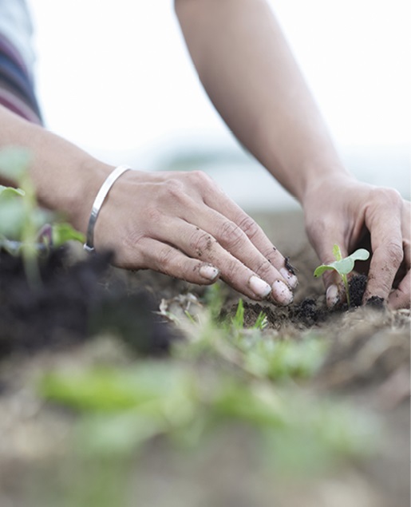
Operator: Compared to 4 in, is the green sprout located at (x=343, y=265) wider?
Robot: No.
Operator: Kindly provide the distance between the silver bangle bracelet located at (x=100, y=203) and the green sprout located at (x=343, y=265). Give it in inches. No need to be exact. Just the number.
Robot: 7
